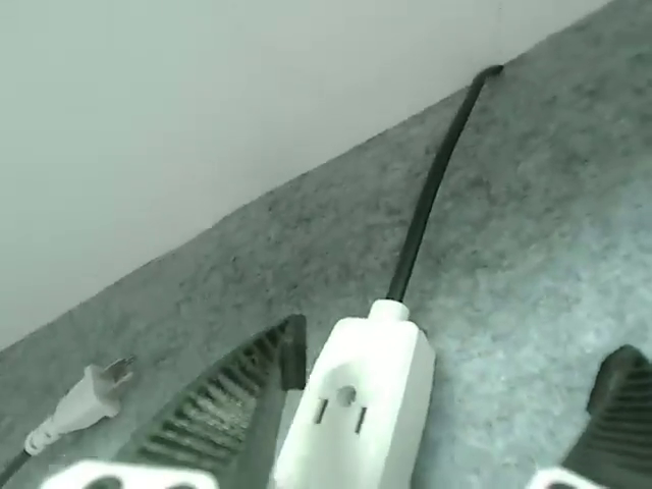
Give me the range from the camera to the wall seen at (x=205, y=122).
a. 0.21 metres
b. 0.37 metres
a
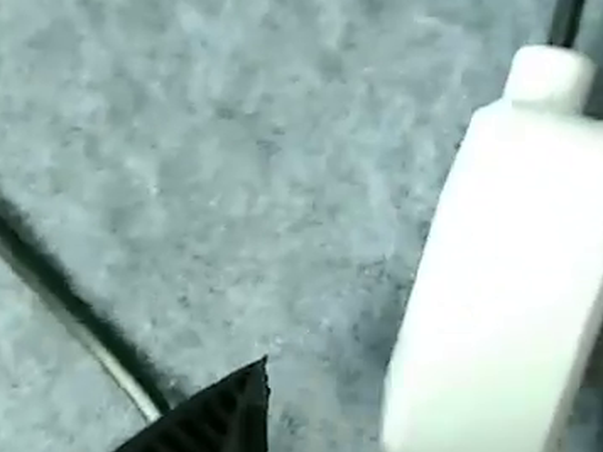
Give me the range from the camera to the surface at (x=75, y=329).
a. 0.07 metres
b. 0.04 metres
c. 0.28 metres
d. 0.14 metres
d
